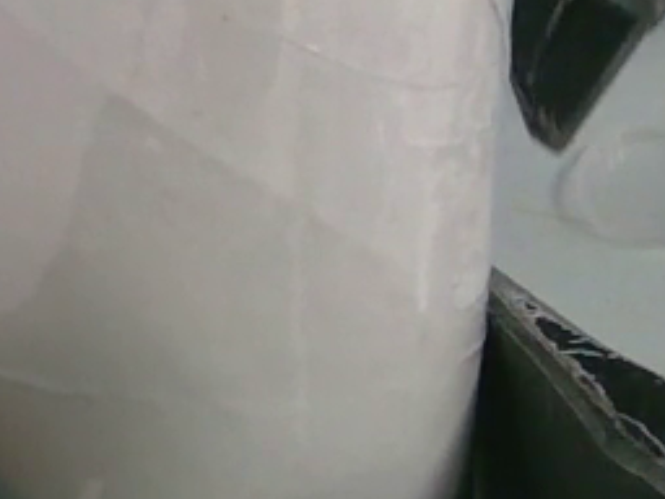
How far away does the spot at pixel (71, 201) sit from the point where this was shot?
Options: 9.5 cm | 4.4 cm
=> 9.5 cm
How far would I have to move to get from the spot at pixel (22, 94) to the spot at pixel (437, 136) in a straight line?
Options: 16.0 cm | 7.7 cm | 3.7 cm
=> 3.7 cm
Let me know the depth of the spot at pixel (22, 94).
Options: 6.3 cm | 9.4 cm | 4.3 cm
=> 9.4 cm
